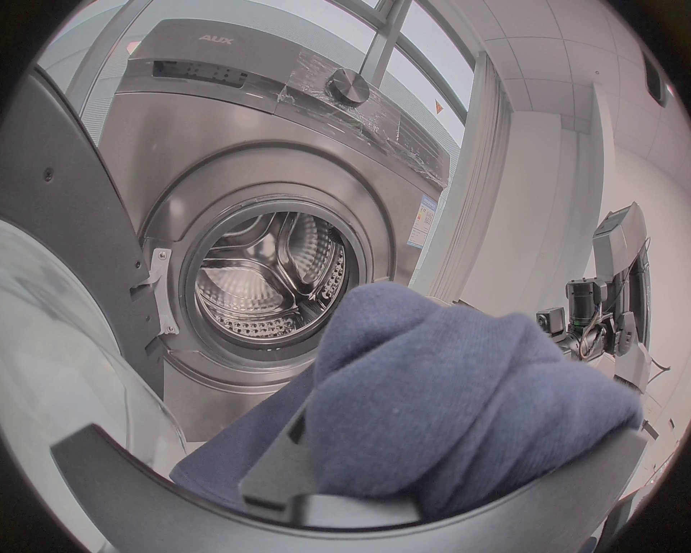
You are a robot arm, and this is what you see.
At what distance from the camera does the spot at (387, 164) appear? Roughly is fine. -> The spot at (387, 164) sits 27cm from the camera.
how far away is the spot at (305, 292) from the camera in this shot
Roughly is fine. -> The distance between the lens and the spot at (305, 292) is 66cm.
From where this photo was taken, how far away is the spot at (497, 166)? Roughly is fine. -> The spot at (497, 166) lies at roughly 153cm from the camera.
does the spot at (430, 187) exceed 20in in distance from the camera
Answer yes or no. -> No.
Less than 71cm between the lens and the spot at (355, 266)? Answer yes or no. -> Yes.
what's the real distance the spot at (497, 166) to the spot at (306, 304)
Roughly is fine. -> The distance of the spot at (497, 166) from the spot at (306, 304) is about 244cm.
